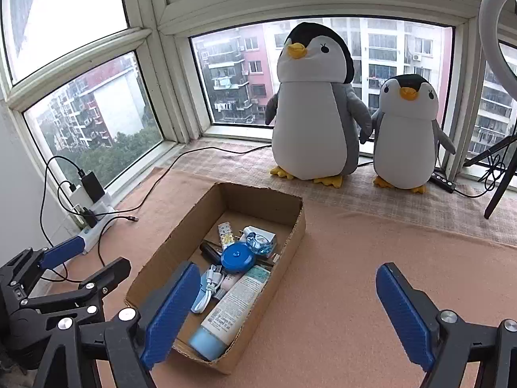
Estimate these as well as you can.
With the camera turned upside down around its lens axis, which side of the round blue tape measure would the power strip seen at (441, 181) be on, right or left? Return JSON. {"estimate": "left"}
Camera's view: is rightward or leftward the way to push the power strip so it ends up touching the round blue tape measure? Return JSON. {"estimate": "leftward"}
